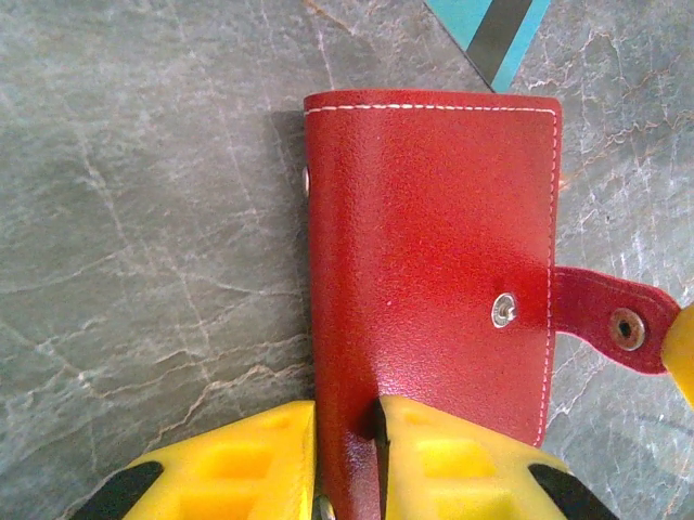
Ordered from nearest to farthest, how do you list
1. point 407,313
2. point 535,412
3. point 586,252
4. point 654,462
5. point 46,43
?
point 46,43 → point 407,313 → point 535,412 → point 586,252 → point 654,462

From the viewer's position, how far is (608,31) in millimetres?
145

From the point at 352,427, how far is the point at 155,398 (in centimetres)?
4.0

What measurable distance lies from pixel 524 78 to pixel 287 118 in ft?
0.259

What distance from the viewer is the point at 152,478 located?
6.1 centimetres

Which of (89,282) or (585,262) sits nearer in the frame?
(89,282)

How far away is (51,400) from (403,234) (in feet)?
0.228

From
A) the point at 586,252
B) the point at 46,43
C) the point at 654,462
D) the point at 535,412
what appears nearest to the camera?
the point at 46,43

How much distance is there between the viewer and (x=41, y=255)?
0.067 m

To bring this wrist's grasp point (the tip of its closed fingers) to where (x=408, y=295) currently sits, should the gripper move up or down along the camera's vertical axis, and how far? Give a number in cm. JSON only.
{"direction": "up", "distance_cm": 2.7}

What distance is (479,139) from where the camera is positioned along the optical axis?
94 millimetres

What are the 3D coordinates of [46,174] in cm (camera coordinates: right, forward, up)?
(-4.6, 6.6, 1.4)

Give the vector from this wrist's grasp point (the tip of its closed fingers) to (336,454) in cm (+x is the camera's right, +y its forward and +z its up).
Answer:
(-0.2, -0.3, -0.7)

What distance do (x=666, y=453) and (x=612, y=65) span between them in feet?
0.649

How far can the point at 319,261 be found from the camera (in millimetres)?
84

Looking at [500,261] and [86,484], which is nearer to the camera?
[86,484]

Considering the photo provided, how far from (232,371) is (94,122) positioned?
0.169ft

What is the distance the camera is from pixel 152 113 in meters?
0.073

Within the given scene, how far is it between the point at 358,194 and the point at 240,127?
0.086 feet

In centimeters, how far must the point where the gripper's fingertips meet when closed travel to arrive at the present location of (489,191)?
6.1

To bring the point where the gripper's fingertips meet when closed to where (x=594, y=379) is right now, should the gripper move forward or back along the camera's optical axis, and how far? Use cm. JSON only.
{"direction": "forward", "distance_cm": 7.7}

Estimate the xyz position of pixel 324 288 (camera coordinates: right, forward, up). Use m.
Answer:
(-0.003, 0.085, -0.005)

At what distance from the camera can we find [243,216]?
0.276 ft

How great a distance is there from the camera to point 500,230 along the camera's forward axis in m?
0.102

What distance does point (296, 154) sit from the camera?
8.9cm

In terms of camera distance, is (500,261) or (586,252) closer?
(500,261)

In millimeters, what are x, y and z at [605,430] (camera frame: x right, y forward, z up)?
(113, 180, -72)
